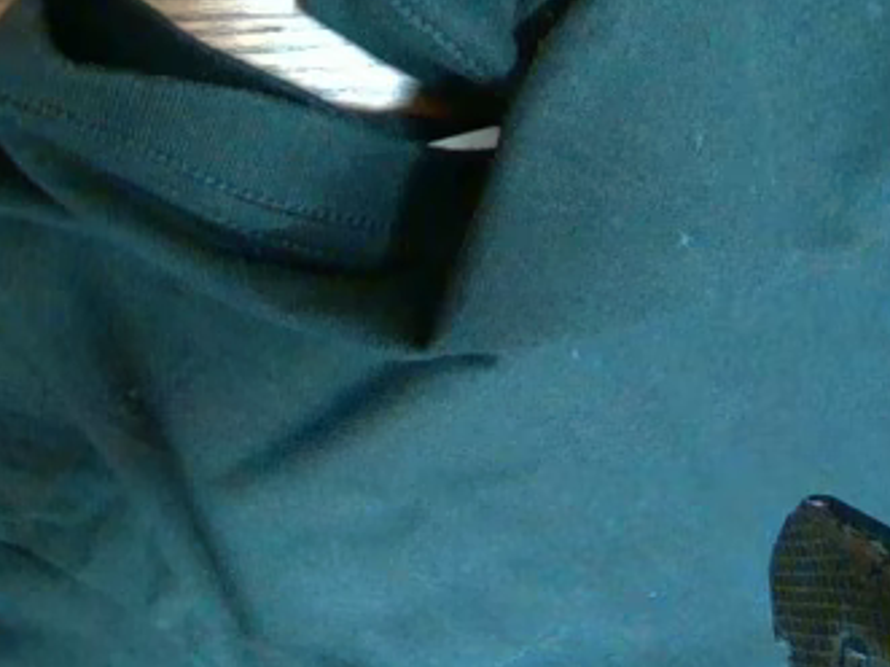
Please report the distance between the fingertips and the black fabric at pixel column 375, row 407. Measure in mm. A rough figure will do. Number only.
131
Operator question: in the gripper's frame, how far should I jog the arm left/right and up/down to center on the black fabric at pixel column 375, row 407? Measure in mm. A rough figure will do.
right: 2, then down: 71
